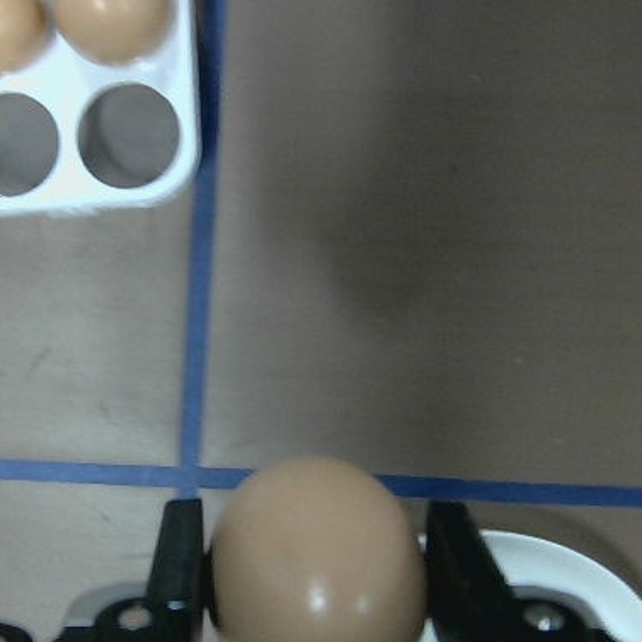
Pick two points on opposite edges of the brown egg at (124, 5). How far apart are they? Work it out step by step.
Physical size ≈ 4.0 cm
Opposite edges: (55, 5), (171, 5)
Apparent size = 171 - 55 = 116 px
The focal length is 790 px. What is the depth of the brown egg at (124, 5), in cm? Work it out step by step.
Distance from the camera = focal length × physical size / apparent size = 790 × 4.0 / 116 = 27.2 cm
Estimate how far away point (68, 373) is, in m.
0.346
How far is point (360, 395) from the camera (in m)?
0.343
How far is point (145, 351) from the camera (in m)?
0.343
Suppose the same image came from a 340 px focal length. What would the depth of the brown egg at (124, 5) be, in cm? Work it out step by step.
Distance from the camera = focal length × physical size / apparent size = 340 × 4.0 / 116 = 11.7 cm
